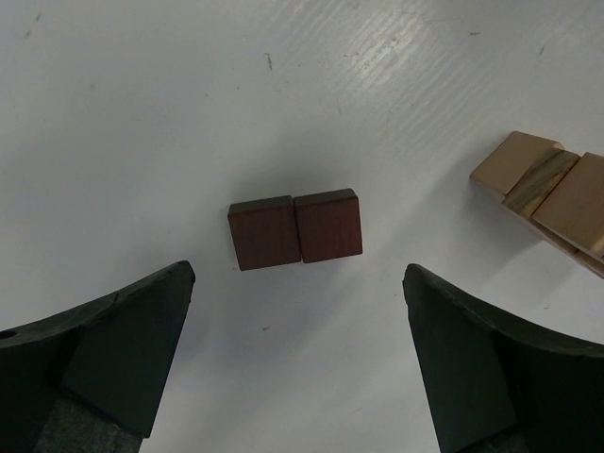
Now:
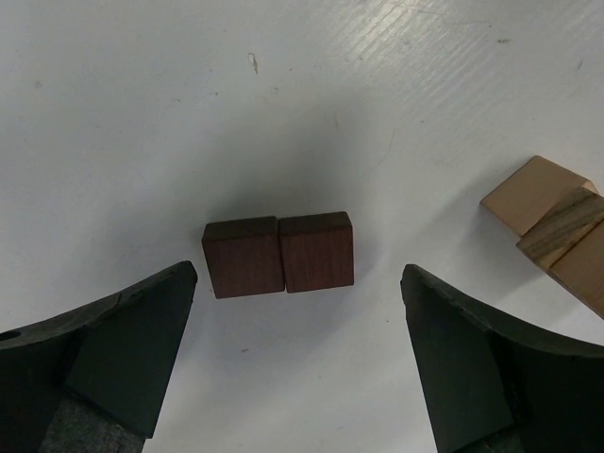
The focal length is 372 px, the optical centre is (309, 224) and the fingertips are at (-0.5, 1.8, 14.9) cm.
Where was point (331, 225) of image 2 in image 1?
[339, 198]
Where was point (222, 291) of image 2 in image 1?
[245, 263]
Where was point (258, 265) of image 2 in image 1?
[277, 237]
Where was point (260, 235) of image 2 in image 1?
[279, 207]
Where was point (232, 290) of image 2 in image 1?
[254, 261]
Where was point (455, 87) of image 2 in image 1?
[438, 74]
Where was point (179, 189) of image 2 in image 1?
[208, 173]
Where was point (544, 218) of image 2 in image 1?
[522, 177]
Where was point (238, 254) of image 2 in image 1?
[259, 226]
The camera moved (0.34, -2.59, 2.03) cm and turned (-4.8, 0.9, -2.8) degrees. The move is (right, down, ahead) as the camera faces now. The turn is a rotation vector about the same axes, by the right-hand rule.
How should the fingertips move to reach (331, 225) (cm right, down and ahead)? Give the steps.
Same point in image 1: (339, 198)
Lens distortion: small
Without the rotation = (339, 198) rotated by (4.8, -0.9, 2.8) degrees = (335, 168)
Disparity in y = 168 - 225 = -57 px
Pixels from centre = 168 - 224 = -56 px
Depth = (focal length * move down - pixels from centre * move ahead) / disparity = (372 * (-2.59) - (-56) * 2.03) / (-57) = (-963.48 - (-113.68)) / (-57) = -849.8 / (-57) = 14.9 cm
Right of the camera = (x - centre x) * depth / focal length = (331 - 309) * 14.9 / 372 = 0.9 cm
Down from the camera = (y - centre y) * depth / focal length = (225 - 224) * 14.9 / 372 = 0.0 cm
From the fingertips = (right, down, depth) - fingertips = (0.9, 0.0, 14.9) - (-0.5, 1.8, 14.9) = (1.4, -1.8, 0.0) cm
Between the fingers? maybe
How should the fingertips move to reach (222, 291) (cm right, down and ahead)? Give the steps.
Same point in image 1: (245, 263)
Lens distortion: small
Without the rotation = (245, 263) rotated by (4.8, -0.9, 2.8) degrees = (238, 228)
Disparity in y = 228 - 291 = -63 px
Pixels from centre = 228 - 224 = 4 px
Depth = (focal length * move down - pixels from centre * move ahead) / disparity = (372 * (-2.59) - 4 * 2.03) / (-63) = (-963.48 - 8.12) / (-63) = -971.6 / (-63) = 15.4 cm
Right of the camera = (x - centre x) * depth / focal length = (222 - 309) * 15.4 / 372 = -3.6 cm
Down from the camera = (y - centre y) * depth / focal length = (291 - 224) * 15.4 / 372 = 2.8 cm
From the fingertips = (right, down, depth) - fingertips = (-3.6, 2.8, 15.4) - (-0.5, 1.8, 14.9) = (-3.1, 1.0, 0.5) cm
Between the fingers? maybe
